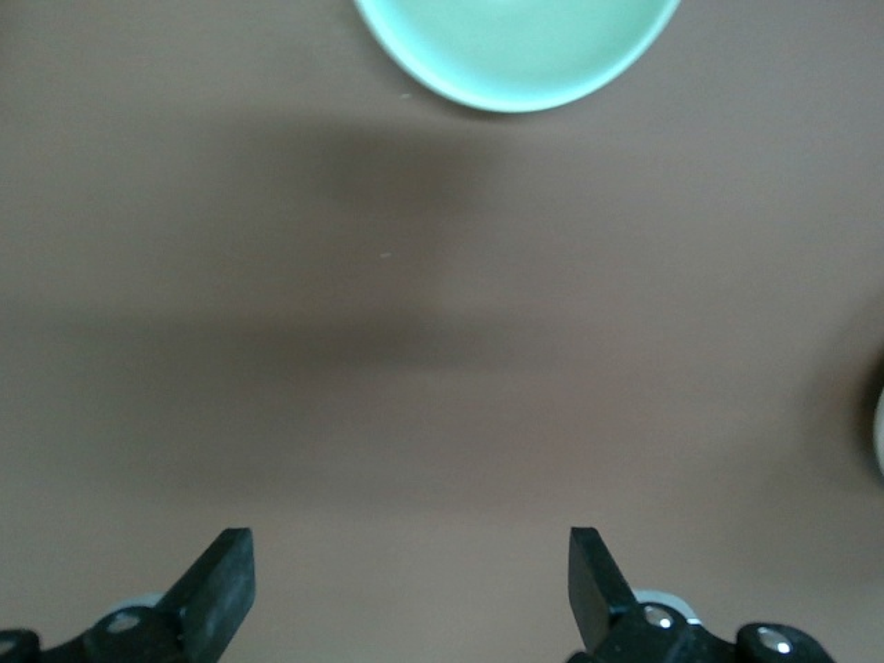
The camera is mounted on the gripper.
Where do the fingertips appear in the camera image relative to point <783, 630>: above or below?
In the camera image, the fingertips are above point <783, 630>.
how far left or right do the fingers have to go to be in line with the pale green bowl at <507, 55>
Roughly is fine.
Maybe 0.04 m right.
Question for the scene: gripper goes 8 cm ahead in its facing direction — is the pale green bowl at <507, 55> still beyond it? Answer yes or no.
yes
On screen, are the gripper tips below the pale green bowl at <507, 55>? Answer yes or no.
Yes.
